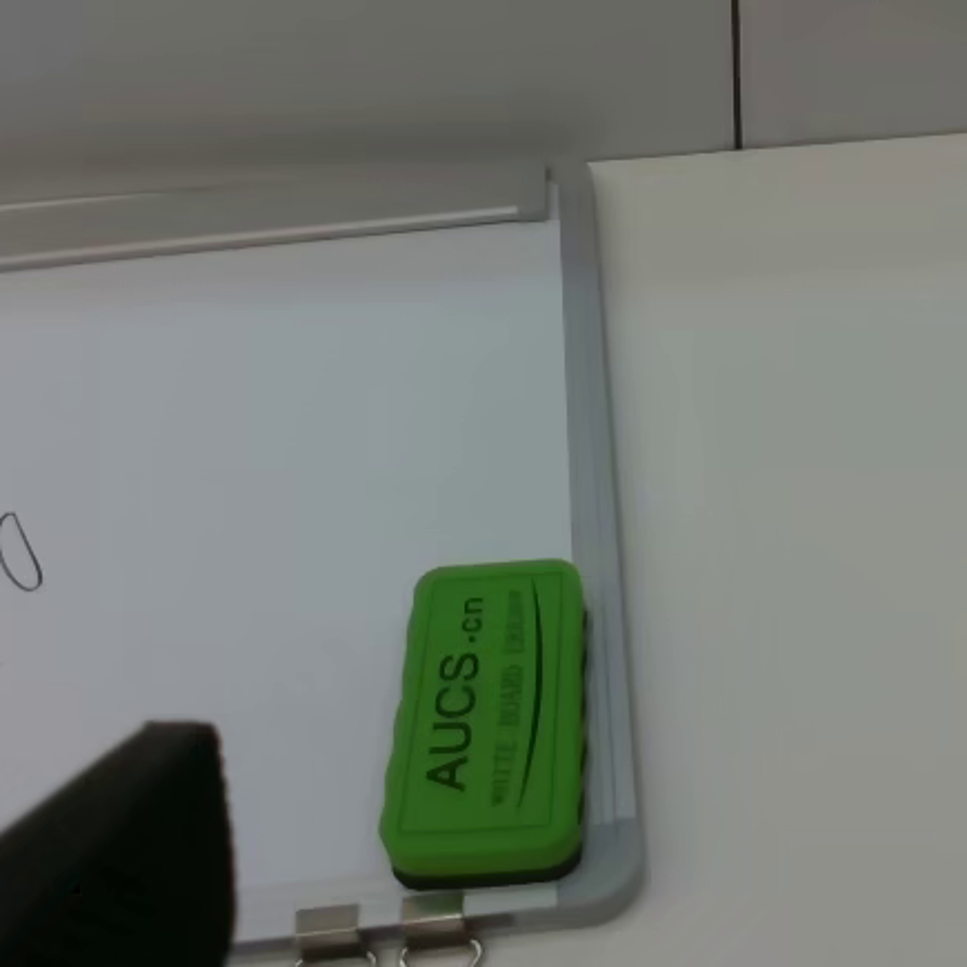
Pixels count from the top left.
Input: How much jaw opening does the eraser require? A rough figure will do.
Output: 6 centimeters.
